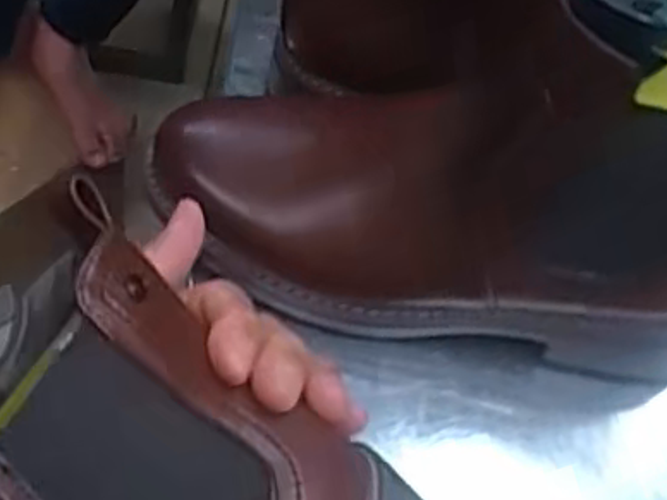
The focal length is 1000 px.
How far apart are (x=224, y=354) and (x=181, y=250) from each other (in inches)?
2.38

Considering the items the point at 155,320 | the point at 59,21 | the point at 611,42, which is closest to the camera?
the point at 155,320

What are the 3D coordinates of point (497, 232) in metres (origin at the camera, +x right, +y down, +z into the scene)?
(0.069, -0.008, 0.430)

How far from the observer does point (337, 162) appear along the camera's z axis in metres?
0.469

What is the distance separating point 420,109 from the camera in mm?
450

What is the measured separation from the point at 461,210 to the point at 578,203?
4.7 cm

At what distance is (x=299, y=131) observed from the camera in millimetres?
474

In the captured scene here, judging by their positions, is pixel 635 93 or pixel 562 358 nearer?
pixel 635 93

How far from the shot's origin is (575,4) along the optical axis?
368 millimetres

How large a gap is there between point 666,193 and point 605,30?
0.077 metres

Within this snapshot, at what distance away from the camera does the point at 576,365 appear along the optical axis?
0.482 m

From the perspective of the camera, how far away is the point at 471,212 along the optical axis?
424mm

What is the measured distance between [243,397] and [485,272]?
14.7cm

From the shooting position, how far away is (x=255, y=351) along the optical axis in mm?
347

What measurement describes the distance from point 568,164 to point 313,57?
0.175 metres

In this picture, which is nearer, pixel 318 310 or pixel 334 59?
pixel 318 310

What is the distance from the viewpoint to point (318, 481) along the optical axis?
0.361m

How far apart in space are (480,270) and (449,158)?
0.050 m

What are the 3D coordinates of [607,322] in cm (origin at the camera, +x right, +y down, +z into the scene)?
(12.2, 3.2, 46.3)

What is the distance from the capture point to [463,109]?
42.9cm

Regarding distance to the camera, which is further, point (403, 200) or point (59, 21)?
point (59, 21)

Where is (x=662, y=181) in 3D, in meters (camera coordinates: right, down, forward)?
(0.130, -0.028, 0.406)

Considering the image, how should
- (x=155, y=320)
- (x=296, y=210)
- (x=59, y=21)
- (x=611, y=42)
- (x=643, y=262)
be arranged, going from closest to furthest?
1. (x=155, y=320)
2. (x=611, y=42)
3. (x=643, y=262)
4. (x=296, y=210)
5. (x=59, y=21)
